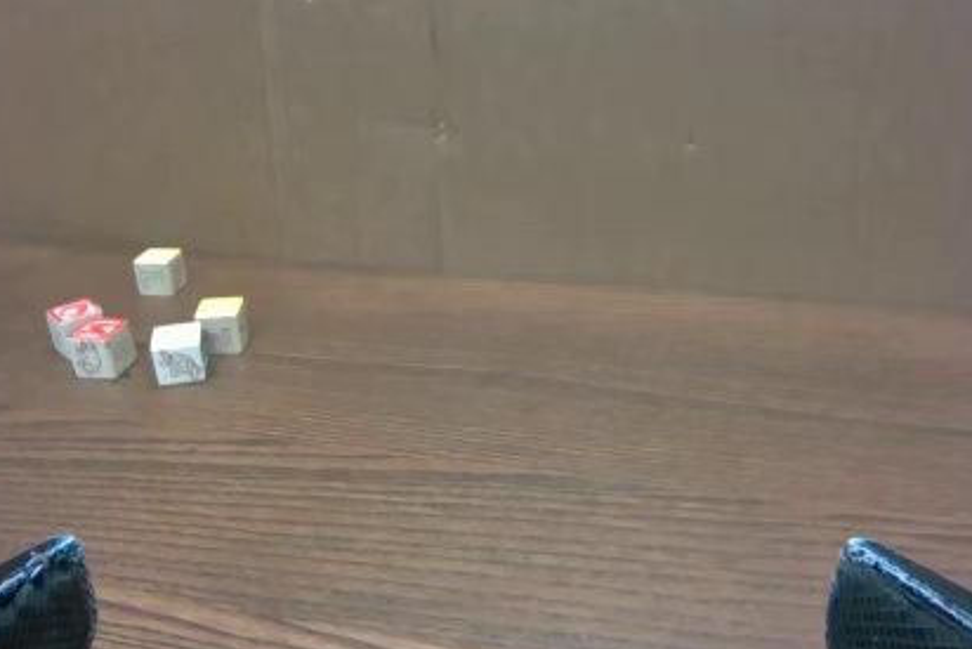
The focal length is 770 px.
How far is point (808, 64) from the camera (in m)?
0.522
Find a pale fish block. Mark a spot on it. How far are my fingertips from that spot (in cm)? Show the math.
Where the fingertips would meet: at (453, 582), depth: about 9.5 cm
Pale fish block: at (102, 343), depth: about 49.5 cm
Forward = object depth - fingertip depth = 49.5 - 9.5 = 40.0 cm
Right of the fingertips: about -22.8 cm
Down from the fingertips: about -0.8 cm
Total distance = sqrt(forward^2 + right^2 + down^2) = sqrt(40.0^2 + (-22.8)^2 + (-0.8)^2) = 46.0 cm
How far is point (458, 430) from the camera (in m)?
0.444
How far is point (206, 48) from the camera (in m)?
0.626
